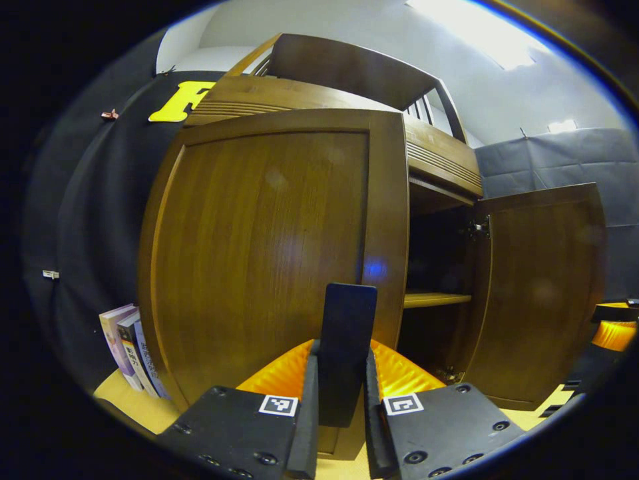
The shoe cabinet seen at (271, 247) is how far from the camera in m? 0.159
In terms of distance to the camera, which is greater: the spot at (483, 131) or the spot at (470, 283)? spot at (483, 131)
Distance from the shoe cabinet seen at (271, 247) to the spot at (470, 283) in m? 0.403
